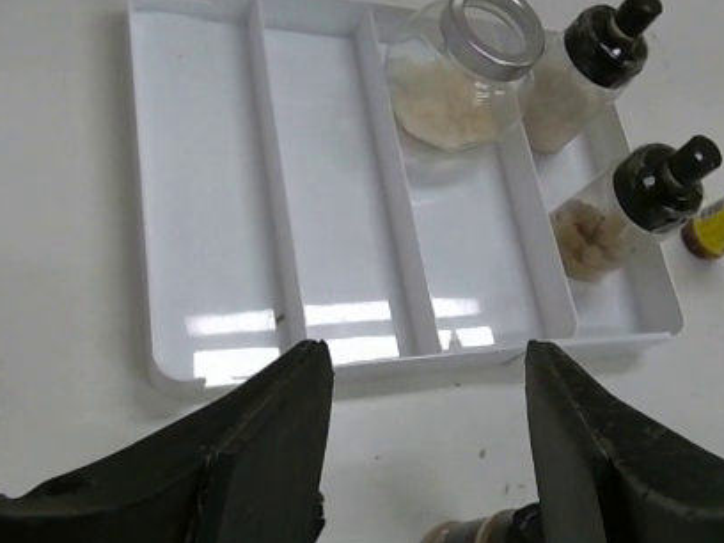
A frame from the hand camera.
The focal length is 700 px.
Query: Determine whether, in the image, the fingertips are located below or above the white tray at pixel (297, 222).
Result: Below
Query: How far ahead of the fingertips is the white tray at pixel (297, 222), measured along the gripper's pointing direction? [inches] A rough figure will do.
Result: 9 inches
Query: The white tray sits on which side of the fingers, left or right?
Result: Left
